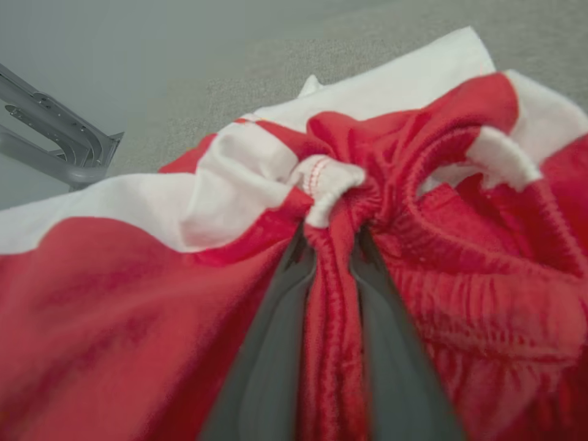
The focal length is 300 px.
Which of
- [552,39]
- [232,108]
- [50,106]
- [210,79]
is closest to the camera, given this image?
[552,39]

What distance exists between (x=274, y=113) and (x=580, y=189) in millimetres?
123

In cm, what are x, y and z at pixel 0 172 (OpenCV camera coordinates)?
(-58.0, -9.5, 62.0)

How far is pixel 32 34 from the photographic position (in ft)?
1.827

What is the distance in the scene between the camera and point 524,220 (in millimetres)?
90

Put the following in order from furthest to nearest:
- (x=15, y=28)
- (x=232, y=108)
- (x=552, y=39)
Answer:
(x=15, y=28) → (x=232, y=108) → (x=552, y=39)

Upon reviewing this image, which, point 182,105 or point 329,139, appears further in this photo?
point 182,105

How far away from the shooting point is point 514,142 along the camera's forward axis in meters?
0.088

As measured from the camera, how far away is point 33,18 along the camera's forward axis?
20.77 inches

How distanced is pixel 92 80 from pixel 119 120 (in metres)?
0.126

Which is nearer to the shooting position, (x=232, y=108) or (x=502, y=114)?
(x=502, y=114)

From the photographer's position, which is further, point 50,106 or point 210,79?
point 50,106

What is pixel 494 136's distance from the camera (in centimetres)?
8.2

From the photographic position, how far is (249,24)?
511 millimetres

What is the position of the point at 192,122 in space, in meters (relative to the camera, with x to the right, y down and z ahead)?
(-0.076, -0.075, 0.233)

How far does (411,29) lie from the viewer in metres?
0.178

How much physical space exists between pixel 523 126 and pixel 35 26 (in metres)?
0.771

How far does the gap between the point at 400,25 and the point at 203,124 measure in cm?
15.3

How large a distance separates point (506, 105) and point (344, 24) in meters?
0.169

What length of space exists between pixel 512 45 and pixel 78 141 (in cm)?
88.7

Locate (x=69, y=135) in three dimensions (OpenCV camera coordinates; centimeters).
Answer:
(-52.7, -20.1, 73.7)

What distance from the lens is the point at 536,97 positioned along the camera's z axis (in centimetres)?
8.4

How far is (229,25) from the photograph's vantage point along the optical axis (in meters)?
0.520
